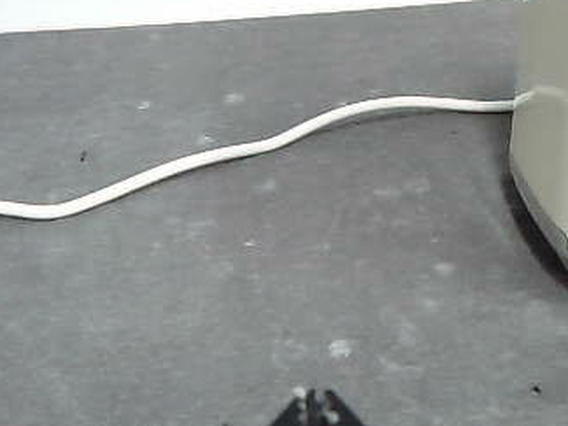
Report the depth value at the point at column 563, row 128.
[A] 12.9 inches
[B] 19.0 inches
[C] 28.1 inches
A
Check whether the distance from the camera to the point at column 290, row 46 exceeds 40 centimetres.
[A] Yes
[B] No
A
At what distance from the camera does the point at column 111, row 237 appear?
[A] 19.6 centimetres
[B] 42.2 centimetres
B
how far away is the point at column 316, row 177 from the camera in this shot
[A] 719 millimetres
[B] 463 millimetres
B
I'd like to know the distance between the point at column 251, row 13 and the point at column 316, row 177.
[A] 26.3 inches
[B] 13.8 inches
B
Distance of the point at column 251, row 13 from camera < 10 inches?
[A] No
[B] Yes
A
